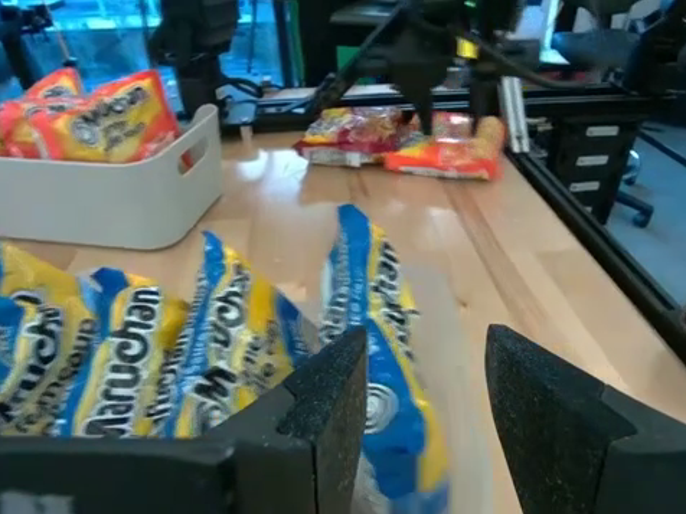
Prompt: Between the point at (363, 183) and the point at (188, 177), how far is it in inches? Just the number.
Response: 6.8

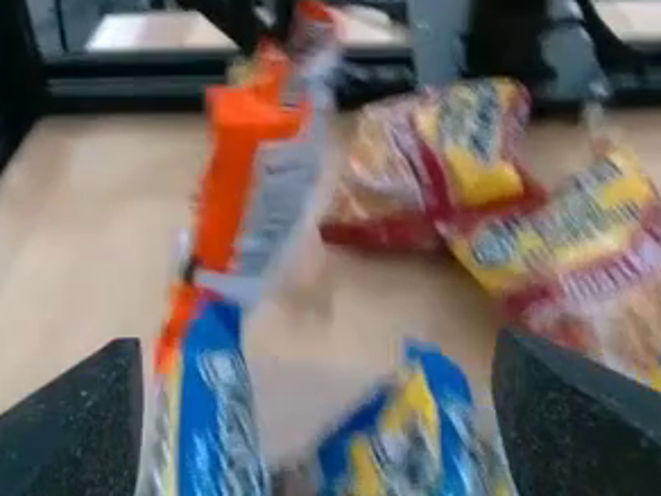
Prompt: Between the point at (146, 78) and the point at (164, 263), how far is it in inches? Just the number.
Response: 8.0

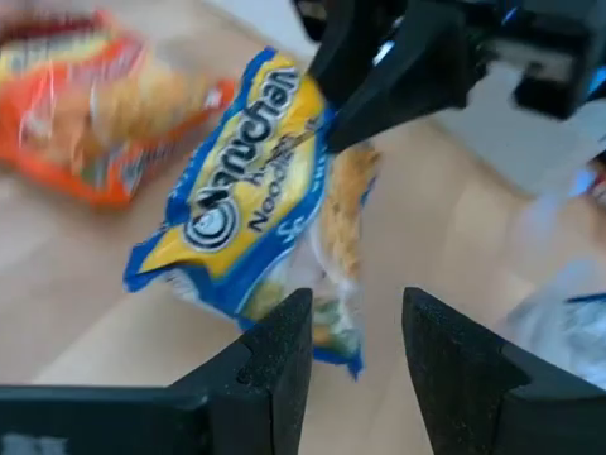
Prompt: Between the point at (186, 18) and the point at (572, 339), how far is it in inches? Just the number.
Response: 15.3

